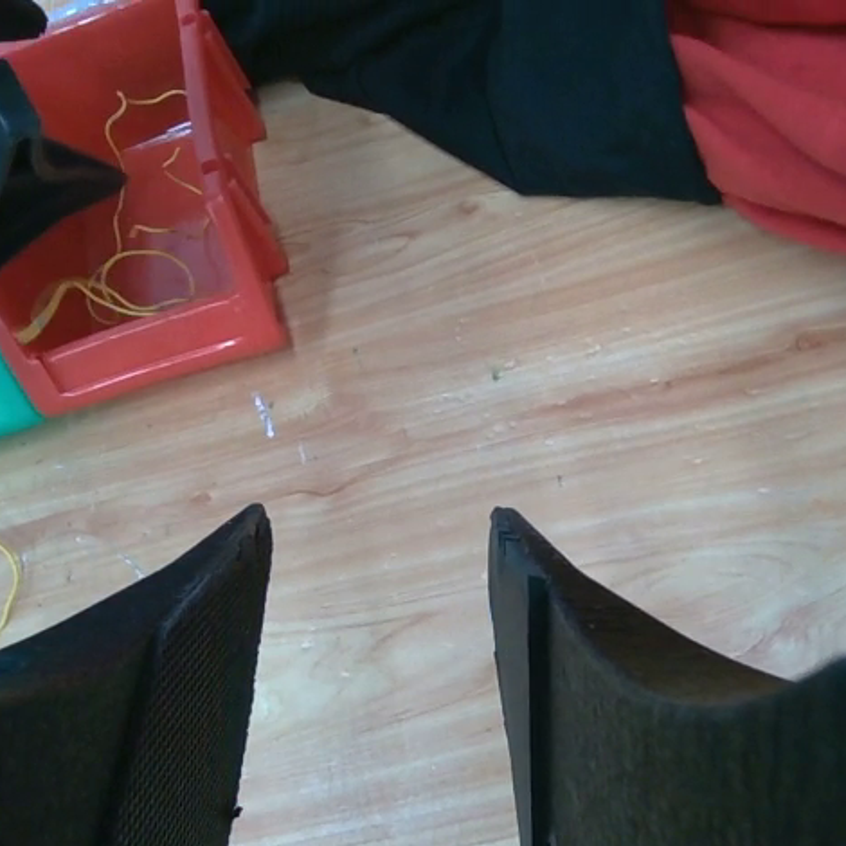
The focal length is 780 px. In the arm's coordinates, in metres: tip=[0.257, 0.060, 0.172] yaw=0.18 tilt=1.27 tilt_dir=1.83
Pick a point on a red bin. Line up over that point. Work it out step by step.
Red bin: pixel (141, 49)
Going straight down, the gripper lands at: (506, 638)
Error right in the image ≈ -0.157 m
Error up in the image ≈ 0.280 m
Image right, in the arm's axes = (cos(yaw), sin(yaw)) = (cos(0.18), sin(0.18)) = (0.984, 0.179)
Image up, in the arm's axes = (-sin(yaw), cos(yaw)) = (-0.179, 0.984)
Move = error right × image right + error up × image up = -0.157 × (0.984, 0.179) + 0.280 × (-0.179, 0.984) = (-0.205, 0.247) m
Target = tip + move = (0.257, 0.060) + (-0.205, 0.247) = (0.052, 0.307) m
Distance to move = √((-0.205)² + 0.247²) = 0.321 m
Lined up to begin with (within 0.02 m)? 0.321 ≥ 0.02, so no
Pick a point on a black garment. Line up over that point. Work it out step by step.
Black garment: pixel (533, 81)
Going straight down, the gripper lands at: (506, 638)
Error right in the image ≈ 0.031 m
Error up in the image ≈ 0.215 m
Image right, in the arm's axes = (cos(yaw), sin(yaw)) = (cos(0.18), sin(0.18)) = (0.984, 0.179)
Image up, in the arm's axes = (-sin(yaw), cos(yaw)) = (-0.179, 0.984)
Move = error right × image right + error up × image up = 0.031 × (0.984, 0.179) + 0.215 × (-0.179, 0.984) = (-0.008, 0.217) m
Target = tip + move = (0.257, 0.060) + (-0.008, 0.217) = (0.249, 0.277) m
Distance to move = √((-0.008)² + 0.217²) = 0.217 m
Lined up to begin with (within 0.02 m)? 0.217 ≥ 0.02, so no
